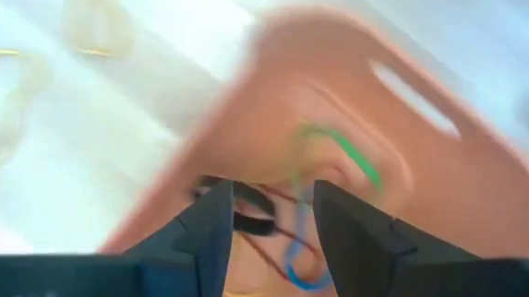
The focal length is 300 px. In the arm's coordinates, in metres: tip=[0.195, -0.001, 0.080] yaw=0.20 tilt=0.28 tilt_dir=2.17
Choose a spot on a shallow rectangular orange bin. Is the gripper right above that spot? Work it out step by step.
Shallow rectangular orange bin: at (458, 189)
Spot straight below the gripper: (271, 159)
Gap right in the image ≈ 0.118 m
Gap up in the image ≈ -0.018 m
Image right, in the arm's axes = (cos(yaw), sin(yaw)) = (cos(0.20), sin(0.20)) = (0.980, 0.199)
Image up, in the arm's axes = (-sin(yaw), cos(yaw)) = (-0.199, 0.980)
Move = gap right × image right + gap up × image up = 0.118 × (0.980, 0.199) + (-0.018) × (-0.199, 0.980) = (0.119, 0.006) m
Goal = tip + move = (0.195, -0.001) + (0.119, 0.006) = (0.314, 0.005) m
Distance to move = √(0.119² + 0.006²) = 0.119 m
Lined up (within 0.02 m)? 0.119 ≥ 0.02, so no
